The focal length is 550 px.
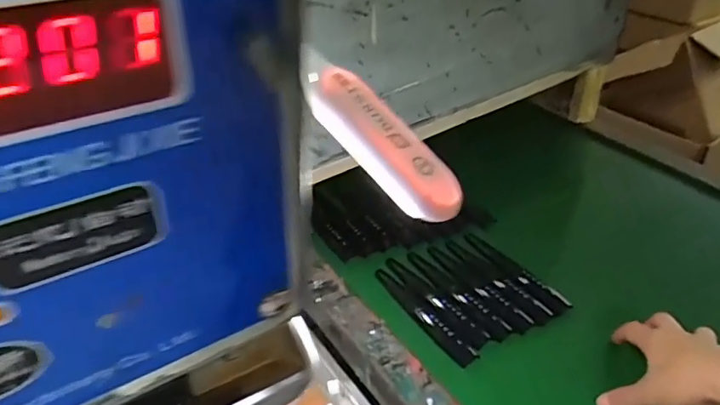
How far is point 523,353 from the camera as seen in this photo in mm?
637

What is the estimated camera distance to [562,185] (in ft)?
3.679

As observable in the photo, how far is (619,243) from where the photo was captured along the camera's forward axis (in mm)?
1075

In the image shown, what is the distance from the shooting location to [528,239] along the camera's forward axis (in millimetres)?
1215

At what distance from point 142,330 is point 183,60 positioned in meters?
0.068

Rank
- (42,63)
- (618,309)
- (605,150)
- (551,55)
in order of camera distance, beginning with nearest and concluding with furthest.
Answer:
1. (42,63)
2. (551,55)
3. (605,150)
4. (618,309)

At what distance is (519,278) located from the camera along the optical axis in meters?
0.703

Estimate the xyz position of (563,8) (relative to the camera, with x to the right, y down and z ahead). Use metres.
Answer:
(0.321, -0.305, 0.860)

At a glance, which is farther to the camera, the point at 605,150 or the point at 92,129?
the point at 605,150

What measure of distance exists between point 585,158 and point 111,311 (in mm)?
1065

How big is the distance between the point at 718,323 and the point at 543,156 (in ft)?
1.446

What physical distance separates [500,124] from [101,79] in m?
1.130

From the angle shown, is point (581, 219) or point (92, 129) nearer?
point (92, 129)

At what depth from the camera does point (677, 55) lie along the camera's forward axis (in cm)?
163.5

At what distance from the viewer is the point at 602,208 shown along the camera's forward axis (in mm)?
1071

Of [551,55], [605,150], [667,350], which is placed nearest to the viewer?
[667,350]

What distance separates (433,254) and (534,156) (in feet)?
1.614

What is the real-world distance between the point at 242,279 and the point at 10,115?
0.070 m

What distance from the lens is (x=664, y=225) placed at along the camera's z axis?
3.221 ft

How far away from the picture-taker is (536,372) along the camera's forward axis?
0.624 m

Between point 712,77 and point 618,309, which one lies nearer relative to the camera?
point 618,309

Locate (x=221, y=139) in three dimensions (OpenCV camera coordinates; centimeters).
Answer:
(-2.9, -1.3, 11.4)

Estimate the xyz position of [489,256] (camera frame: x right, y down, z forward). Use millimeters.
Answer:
(177, 74, 743)
